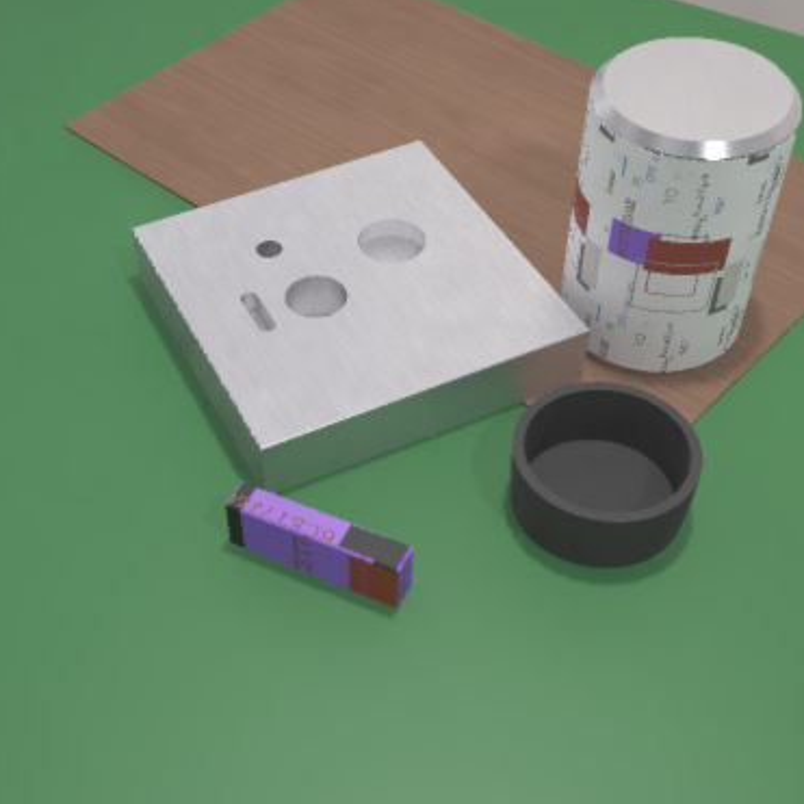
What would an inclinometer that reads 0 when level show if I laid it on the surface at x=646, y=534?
about 88°
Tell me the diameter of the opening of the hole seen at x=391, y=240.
about 2.9cm
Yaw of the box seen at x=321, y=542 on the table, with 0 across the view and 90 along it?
about 25°
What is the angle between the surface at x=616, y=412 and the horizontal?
about 88°
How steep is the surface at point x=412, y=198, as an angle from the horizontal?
about 0°
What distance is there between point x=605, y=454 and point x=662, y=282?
about 6.7cm
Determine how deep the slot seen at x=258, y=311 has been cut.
about 0.8cm
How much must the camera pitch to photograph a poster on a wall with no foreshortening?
about 46°
